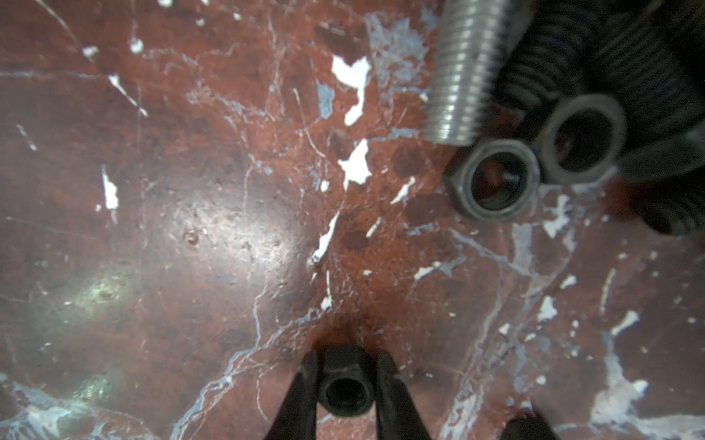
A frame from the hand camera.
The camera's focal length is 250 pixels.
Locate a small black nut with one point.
345,393
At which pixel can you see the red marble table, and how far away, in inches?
190,228, 3 inches
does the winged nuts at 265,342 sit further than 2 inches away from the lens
I'd need a view that shows the winged nuts, and this one doesn't.
